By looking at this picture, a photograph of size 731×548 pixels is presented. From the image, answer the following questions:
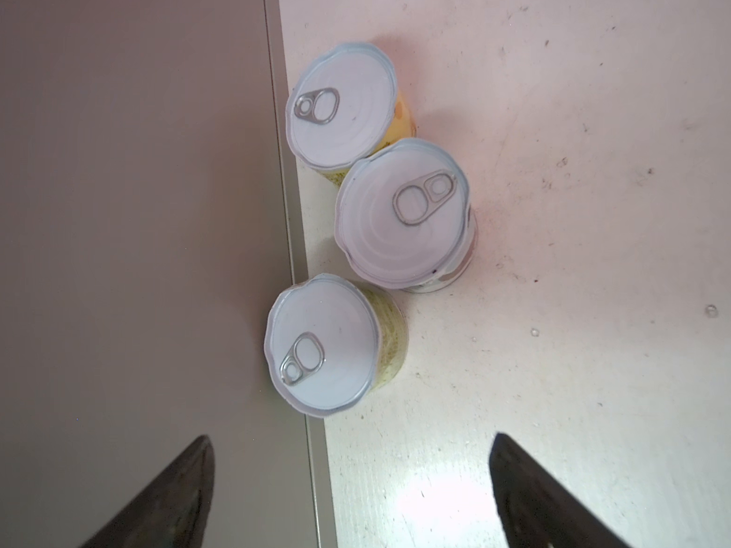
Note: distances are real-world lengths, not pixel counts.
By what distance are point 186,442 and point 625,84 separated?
296 millimetres

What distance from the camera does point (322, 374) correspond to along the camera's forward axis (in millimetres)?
176

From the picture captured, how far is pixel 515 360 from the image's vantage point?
0.645ft

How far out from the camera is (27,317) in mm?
99

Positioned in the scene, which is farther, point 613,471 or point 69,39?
point 613,471

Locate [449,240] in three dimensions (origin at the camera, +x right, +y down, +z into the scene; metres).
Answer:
(0.041, -0.015, 0.158)

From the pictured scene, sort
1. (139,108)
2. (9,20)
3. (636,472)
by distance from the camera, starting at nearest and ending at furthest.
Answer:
1. (9,20)
2. (139,108)
3. (636,472)

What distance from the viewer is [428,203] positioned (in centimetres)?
16.3

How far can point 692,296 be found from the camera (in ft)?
0.56

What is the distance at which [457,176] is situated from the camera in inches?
6.32

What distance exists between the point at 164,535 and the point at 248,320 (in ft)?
0.43

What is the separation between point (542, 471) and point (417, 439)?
14.8 centimetres

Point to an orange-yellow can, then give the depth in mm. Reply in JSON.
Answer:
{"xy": [340, 104], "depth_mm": 190}

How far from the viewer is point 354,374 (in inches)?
6.67

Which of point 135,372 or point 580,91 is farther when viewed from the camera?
point 580,91

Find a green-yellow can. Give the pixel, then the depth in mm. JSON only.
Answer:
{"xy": [321, 343], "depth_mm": 178}

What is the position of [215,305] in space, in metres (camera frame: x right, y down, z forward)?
(-0.085, 0.017, 0.172)

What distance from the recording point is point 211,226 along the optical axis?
17.8cm

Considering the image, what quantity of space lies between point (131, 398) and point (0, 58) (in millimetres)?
126
